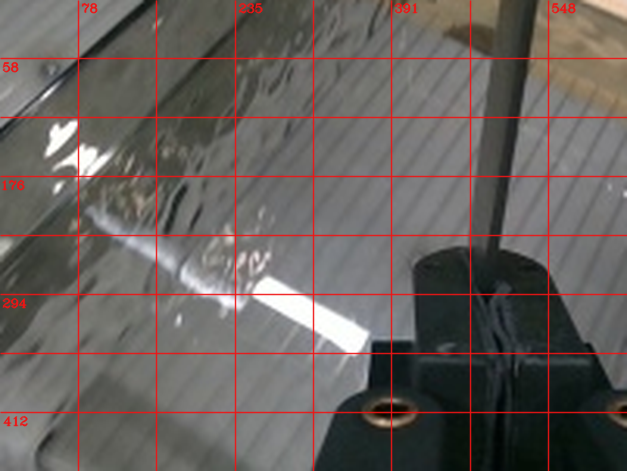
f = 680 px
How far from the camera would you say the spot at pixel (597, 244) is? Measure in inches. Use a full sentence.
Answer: The depth at the spot at pixel (597, 244) is 10.0 inches.
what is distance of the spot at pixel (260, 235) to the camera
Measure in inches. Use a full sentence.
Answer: The spot at pixel (260, 235) sits 10.3 inches from the camera.
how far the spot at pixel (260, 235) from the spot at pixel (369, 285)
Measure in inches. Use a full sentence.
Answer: The spot at pixel (369, 285) lies at a distance from the spot at pixel (260, 235) of about 1.8 inches.
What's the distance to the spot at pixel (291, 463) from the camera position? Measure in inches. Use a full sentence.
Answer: The z-distance from the camera to the spot at pixel (291, 463) is 8.8 inches.
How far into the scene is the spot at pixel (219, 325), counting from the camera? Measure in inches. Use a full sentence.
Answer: The distance between the lens and the spot at pixel (219, 325) is 9.7 inches.
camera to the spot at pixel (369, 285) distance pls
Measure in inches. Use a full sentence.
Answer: The spot at pixel (369, 285) has a depth from the camera of 9.9 inches.
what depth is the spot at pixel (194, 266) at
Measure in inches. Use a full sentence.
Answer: The spot at pixel (194, 266) has a depth from the camera of 10.1 inches.
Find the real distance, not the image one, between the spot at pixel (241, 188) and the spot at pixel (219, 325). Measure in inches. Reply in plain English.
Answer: Straight-line distance, the spot at pixel (241, 188) to the spot at pixel (219, 325): 2.2 inches.
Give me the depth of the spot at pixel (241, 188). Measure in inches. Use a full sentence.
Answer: The spot at pixel (241, 188) sits 10.6 inches from the camera.
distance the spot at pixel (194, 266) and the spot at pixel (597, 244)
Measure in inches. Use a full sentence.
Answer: Measured in 3D, the distance from the spot at pixel (194, 266) to the spot at pixel (597, 244) is 6.0 inches.
